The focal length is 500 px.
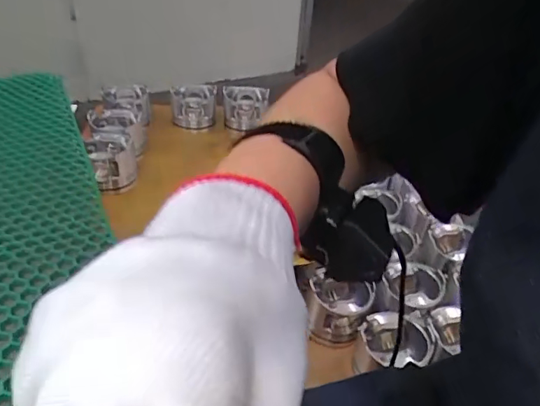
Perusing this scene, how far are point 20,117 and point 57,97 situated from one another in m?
0.054

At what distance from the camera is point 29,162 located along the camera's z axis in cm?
43.3

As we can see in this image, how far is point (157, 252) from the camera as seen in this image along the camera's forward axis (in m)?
0.156

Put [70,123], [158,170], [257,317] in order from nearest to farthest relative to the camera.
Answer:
[257,317] → [70,123] → [158,170]

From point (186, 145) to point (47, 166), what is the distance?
0.809 m

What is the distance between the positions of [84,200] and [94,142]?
0.672m

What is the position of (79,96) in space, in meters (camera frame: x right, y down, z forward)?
(-0.730, -0.406, 1.899)

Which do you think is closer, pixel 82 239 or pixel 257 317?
pixel 257 317

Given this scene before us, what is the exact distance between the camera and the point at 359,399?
408 mm

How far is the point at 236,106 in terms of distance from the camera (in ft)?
4.109

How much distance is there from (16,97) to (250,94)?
0.801 meters

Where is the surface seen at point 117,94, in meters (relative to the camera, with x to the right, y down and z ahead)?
(-0.379, -0.270, 1.229)

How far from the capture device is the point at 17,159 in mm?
437

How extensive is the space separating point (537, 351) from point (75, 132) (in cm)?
44.6

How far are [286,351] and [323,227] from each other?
12.5cm

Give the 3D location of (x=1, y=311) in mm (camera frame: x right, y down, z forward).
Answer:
(-160, 65, 296)

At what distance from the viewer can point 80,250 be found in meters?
0.343

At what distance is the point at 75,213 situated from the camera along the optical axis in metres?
0.384

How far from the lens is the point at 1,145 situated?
17.90 inches

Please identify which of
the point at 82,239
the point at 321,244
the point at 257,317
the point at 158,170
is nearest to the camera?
the point at 257,317

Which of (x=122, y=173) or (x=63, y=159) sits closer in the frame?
(x=63, y=159)

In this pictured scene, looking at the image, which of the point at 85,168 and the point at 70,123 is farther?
the point at 70,123

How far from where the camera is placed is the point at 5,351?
273 mm
